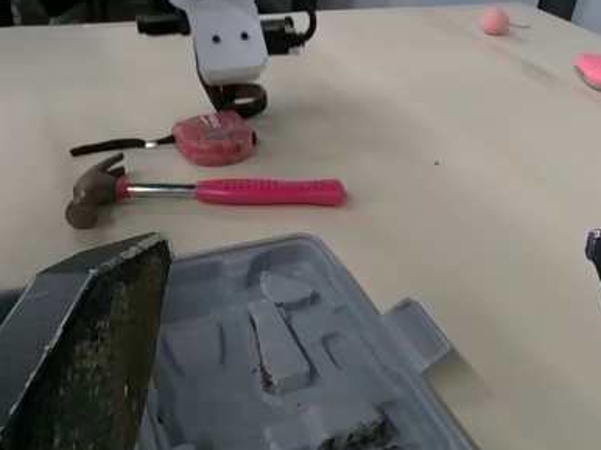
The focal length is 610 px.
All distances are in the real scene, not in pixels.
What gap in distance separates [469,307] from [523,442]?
8.8 cm

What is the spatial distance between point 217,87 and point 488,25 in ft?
1.409

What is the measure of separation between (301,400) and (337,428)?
0.023m

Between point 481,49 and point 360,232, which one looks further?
point 481,49

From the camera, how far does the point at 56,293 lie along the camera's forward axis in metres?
0.070

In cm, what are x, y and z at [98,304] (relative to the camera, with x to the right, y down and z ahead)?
(-2.4, 0.9, 7.2)

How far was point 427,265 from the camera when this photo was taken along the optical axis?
1.196ft

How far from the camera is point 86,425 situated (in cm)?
6.8

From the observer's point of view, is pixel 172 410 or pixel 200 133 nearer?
pixel 172 410

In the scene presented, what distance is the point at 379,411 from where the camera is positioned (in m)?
0.261

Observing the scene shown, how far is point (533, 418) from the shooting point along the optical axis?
0.904ft

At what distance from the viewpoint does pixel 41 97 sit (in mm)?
541

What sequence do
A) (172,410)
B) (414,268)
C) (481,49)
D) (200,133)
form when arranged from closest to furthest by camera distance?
(172,410) → (414,268) → (200,133) → (481,49)

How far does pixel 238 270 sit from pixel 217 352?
55mm

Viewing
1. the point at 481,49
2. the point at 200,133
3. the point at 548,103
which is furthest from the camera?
the point at 481,49

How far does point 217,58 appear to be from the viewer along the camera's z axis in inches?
15.96

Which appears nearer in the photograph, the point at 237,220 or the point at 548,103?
the point at 237,220

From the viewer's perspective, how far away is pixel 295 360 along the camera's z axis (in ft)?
0.924

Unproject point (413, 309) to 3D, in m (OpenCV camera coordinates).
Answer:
(0.057, 0.042, 0.304)

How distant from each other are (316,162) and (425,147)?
9.9 cm

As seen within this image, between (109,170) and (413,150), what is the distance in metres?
0.233

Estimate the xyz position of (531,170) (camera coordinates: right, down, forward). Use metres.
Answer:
(0.184, -0.043, 0.474)

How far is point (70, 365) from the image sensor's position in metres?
0.066
